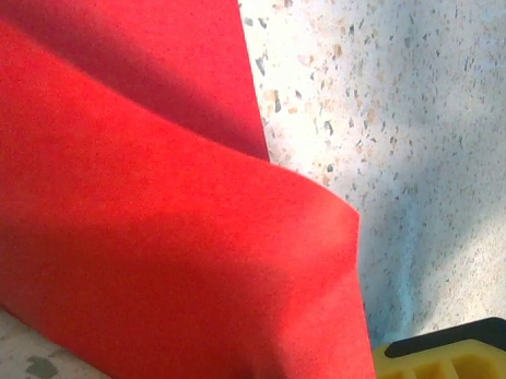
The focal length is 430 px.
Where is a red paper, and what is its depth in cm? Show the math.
Location: (185, 263)
Edge pixels: (64, 345), (183, 128)
Apparent size = √((183 - 64)² + (345 - 128)²) = 247 px
Actual size ≈ 3.8 cm
Distance from the camera = focal length × actual size / apparent size = 430 × 3.8 / 247 = 6.6 cm
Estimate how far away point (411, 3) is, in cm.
13.5
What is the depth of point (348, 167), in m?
0.121
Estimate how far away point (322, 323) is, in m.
0.100
